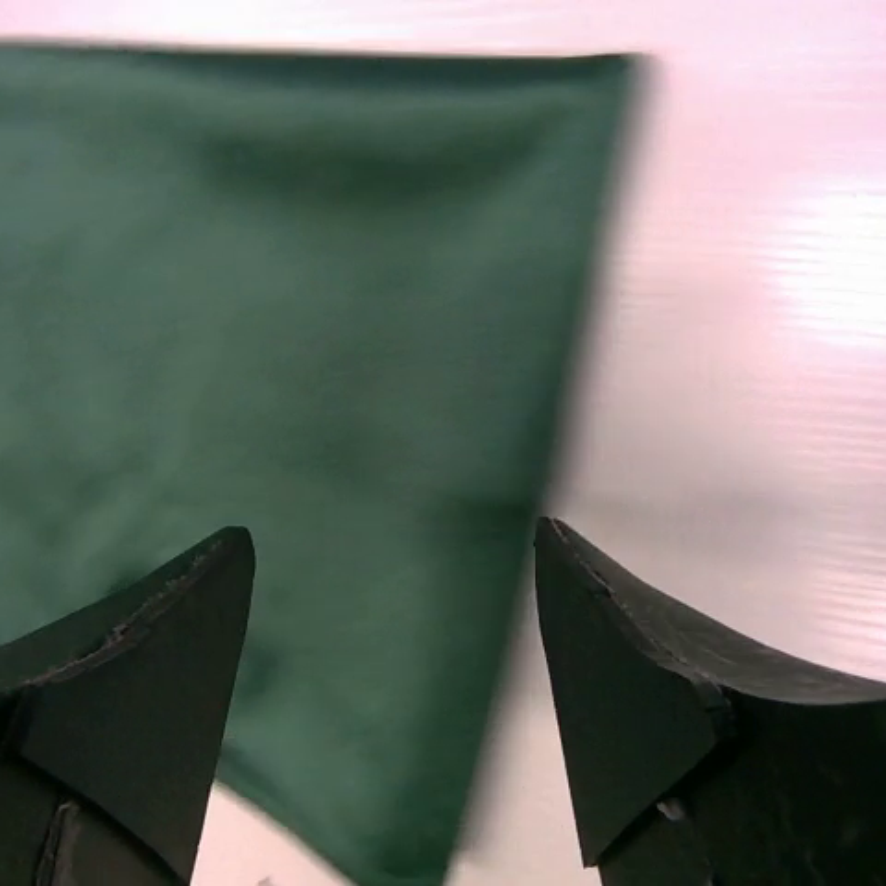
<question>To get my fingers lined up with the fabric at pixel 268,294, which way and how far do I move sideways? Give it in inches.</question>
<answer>1.6 to the left</answer>
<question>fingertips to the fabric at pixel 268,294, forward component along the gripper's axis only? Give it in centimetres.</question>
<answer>10.4</answer>
